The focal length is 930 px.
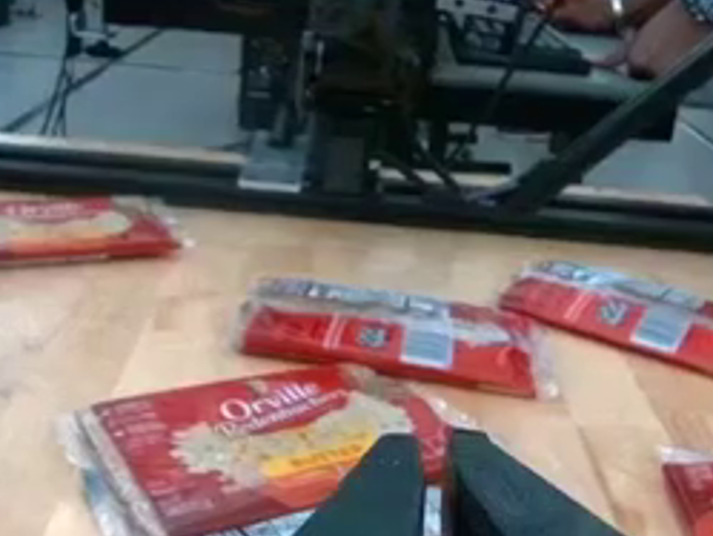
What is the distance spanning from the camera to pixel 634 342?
0.555 m

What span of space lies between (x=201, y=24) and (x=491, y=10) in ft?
1.809

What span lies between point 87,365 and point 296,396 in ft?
0.382

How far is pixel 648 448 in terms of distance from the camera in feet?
1.484

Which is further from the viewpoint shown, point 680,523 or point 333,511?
point 680,523

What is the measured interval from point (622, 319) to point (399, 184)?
0.261 m

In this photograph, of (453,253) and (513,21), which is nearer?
(513,21)

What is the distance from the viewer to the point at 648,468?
0.435 m

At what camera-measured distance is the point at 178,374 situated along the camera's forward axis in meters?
0.478

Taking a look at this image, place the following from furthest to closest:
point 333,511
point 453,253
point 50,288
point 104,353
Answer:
point 453,253, point 50,288, point 104,353, point 333,511

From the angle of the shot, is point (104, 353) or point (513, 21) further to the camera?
point (513, 21)

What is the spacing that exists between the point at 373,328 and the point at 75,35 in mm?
794

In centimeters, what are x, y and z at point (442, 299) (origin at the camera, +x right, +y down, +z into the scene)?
(5.6, 2.1, 60.8)

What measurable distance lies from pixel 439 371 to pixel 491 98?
0.372 meters

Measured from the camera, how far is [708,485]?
1.338ft

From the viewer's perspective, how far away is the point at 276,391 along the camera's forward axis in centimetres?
44.6

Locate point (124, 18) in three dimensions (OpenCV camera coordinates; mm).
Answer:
(-266, -285, 1080)

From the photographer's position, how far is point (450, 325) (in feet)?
1.774

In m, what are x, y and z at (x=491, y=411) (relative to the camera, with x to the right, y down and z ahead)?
(0.069, 0.073, 0.472)

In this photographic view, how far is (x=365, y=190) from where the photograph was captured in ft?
2.467

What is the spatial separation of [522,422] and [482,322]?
0.324ft

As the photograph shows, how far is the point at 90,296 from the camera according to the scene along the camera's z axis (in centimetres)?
56.1

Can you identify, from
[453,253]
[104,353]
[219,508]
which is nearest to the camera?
[219,508]
